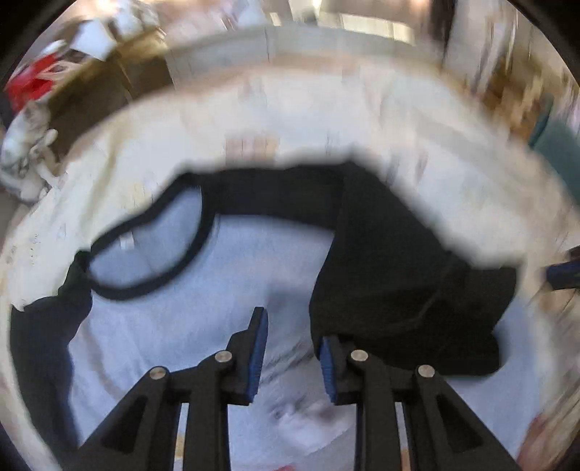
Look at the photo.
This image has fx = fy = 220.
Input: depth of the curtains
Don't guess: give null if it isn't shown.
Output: null
Input: Does the photo show a cream sheet? Reply YES or NO.
Output: YES
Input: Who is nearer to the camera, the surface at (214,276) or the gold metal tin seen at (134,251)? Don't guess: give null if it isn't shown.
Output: null
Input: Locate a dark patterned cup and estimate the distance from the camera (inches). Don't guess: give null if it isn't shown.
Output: null
Input: how far apart the surface at (448,374) and the surface at (428,125)
Output: Best guess: 13.3 inches.
